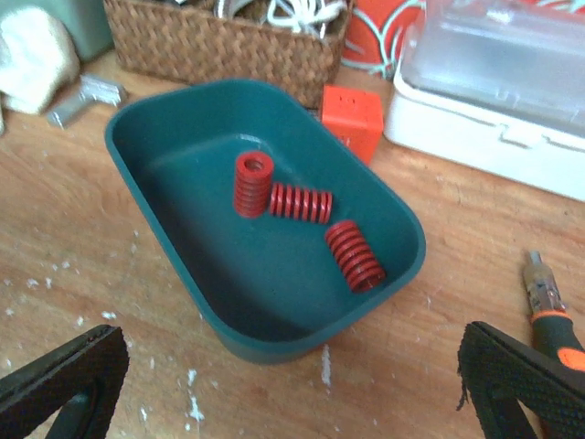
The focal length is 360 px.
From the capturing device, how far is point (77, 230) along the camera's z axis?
0.934 ft

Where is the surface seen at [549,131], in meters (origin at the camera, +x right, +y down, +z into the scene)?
(0.253, -0.084, 0.341)

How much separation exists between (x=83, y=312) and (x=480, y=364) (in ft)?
0.818

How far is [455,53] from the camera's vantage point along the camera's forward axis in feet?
1.076

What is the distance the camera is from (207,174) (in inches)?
13.30

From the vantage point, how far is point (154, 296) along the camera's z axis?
259 millimetres

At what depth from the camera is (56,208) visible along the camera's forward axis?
0.968 feet

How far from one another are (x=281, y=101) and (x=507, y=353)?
0.964 ft

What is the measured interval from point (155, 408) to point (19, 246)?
16.5cm

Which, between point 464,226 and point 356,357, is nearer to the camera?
point 356,357

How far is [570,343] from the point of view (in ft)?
0.815

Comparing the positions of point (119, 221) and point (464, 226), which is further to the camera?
point (464, 226)

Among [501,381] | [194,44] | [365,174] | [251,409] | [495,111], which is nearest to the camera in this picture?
[501,381]

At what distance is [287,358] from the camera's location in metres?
0.194

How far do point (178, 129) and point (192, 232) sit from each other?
10.0cm

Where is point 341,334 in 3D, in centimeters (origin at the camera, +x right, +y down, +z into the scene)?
(3.8, 8.6, 26.1)

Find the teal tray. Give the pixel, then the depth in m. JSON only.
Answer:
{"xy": [174, 229], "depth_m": 0.294}

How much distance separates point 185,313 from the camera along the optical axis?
0.835 feet
